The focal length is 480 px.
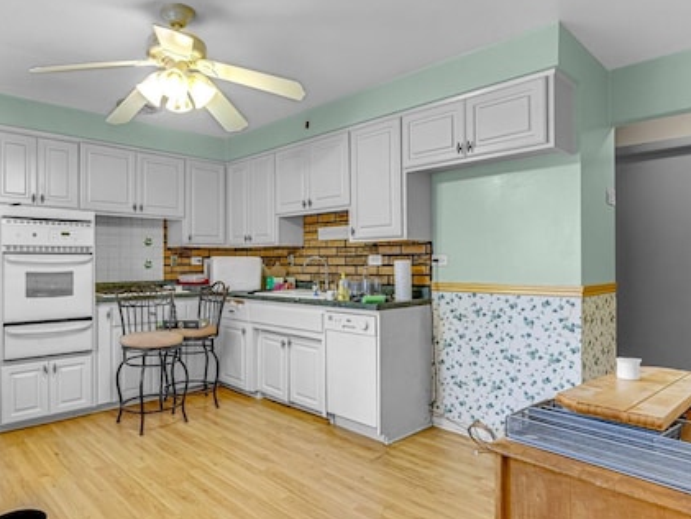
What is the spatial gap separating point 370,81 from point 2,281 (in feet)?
9.93

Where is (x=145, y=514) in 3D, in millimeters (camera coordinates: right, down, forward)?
(-992, 1255, 2275)

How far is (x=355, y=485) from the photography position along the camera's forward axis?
269 cm

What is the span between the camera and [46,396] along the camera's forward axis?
341cm

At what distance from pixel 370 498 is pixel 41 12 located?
301 centimetres

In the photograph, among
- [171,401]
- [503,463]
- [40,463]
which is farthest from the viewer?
[171,401]

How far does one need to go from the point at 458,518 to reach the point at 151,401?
275 centimetres

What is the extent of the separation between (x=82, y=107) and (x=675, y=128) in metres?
4.80

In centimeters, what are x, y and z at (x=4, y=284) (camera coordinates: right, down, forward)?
(-247, 19, 319)

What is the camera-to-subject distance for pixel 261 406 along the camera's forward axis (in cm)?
399

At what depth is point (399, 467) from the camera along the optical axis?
296cm

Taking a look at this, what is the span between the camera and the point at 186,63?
86.0 inches

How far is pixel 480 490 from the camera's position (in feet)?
8.90

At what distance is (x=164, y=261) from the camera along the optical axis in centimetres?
475

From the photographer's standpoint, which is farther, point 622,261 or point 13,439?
point 622,261

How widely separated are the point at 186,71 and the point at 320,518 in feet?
7.41

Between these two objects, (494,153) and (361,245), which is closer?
(494,153)

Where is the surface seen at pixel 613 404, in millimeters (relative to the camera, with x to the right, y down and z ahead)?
(578, 319, 1143)

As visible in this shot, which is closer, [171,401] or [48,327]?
[48,327]

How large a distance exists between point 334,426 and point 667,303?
2.93 metres

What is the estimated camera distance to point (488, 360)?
3.40 meters

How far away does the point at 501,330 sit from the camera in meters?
3.32

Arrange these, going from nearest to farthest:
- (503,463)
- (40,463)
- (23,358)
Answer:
(503,463), (40,463), (23,358)
